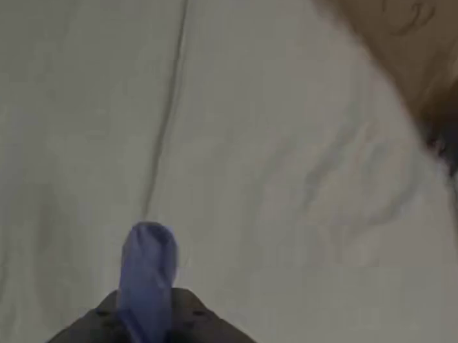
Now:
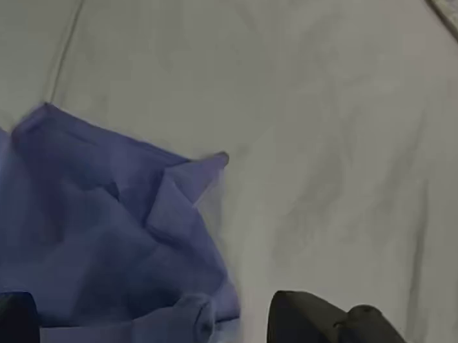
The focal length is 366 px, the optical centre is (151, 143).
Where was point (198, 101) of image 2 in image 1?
[269, 339]
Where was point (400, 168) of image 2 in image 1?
out of view
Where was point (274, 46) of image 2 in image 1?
[335, 283]
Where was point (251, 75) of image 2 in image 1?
[314, 315]
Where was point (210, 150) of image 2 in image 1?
out of view
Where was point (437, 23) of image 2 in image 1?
out of view
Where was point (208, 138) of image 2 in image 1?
out of view
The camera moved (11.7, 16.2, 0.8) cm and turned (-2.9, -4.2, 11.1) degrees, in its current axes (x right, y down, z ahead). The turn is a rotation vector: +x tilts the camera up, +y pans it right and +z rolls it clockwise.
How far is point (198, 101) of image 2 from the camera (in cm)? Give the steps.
In image 1: (269, 339)
Lens distortion: too large to triangulate
Depth ≈ 26.8 cm
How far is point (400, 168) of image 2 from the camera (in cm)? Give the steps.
In image 1: out of view, so can't triangulate
Depth ≈ 21.0 cm
